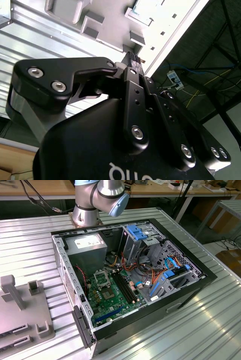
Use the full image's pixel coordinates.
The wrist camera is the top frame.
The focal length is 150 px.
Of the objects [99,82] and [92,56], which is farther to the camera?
[92,56]

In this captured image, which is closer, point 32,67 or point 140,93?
point 32,67

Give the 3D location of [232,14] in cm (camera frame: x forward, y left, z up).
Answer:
(104.4, -79.5, 53.3)

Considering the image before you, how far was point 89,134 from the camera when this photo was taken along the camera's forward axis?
6.6 cm

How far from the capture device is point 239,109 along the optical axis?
111.6 centimetres

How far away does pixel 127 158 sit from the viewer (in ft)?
0.214

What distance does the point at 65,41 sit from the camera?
0.346 meters

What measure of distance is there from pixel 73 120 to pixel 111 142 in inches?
0.79

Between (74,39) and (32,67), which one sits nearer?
(32,67)

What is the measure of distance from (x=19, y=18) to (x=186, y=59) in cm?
124.5

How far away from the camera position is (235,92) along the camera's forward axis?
4.799ft

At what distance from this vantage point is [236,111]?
1132 millimetres

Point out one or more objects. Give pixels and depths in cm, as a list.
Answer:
- plate (112,22): 30.9 cm

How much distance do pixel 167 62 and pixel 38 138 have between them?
1.338m

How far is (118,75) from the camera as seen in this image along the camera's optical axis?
0.125 metres

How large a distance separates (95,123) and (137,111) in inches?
0.98

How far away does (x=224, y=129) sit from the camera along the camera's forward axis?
4.766ft

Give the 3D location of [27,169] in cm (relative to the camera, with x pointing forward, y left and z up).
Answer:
(112.7, 70.9, -61.9)
